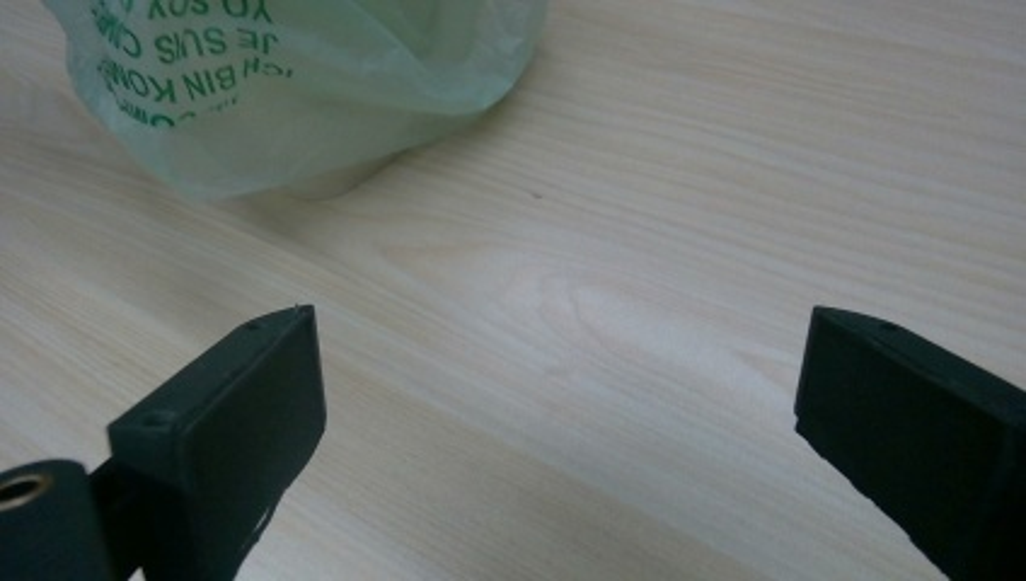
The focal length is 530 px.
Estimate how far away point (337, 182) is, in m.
0.253
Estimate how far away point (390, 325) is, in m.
0.217
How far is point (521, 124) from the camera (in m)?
0.275
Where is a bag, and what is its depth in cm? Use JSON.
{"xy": [255, 93], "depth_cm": 19.4}
